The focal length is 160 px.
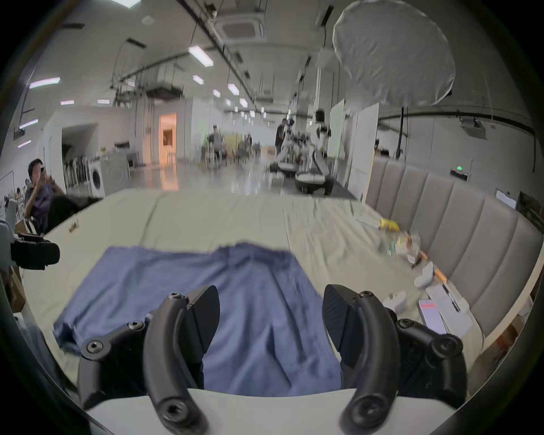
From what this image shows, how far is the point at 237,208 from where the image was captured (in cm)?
78.3

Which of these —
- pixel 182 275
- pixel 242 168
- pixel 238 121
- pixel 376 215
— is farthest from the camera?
pixel 238 121

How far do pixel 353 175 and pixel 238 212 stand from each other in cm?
307.4

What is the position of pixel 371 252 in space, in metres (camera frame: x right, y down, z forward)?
(0.361, 0.126, 0.506)

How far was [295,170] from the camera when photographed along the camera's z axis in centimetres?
396.9

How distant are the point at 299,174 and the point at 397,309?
296.6cm

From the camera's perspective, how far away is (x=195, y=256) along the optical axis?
43.1 centimetres

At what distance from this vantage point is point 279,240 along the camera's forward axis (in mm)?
557

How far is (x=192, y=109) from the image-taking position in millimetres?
5410

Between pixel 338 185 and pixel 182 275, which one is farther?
pixel 338 185

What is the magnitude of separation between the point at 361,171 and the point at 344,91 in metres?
4.59

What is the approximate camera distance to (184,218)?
638 mm

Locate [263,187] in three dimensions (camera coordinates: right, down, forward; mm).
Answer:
(-175, -613, 3225)

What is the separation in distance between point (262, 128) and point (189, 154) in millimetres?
3468

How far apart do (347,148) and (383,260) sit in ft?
12.08

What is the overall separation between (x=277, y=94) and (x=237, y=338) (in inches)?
321.58

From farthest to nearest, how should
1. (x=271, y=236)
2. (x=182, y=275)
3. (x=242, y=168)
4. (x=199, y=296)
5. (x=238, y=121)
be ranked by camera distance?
1. (x=238, y=121)
2. (x=242, y=168)
3. (x=271, y=236)
4. (x=182, y=275)
5. (x=199, y=296)

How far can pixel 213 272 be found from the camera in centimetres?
38.9

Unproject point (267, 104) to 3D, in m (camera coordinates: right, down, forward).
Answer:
(-0.238, -5.161, 6.128)

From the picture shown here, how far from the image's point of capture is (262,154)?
6.67m

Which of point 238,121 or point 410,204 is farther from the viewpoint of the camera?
point 238,121

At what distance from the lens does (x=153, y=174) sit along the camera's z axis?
4178mm

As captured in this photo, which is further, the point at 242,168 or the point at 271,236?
the point at 242,168
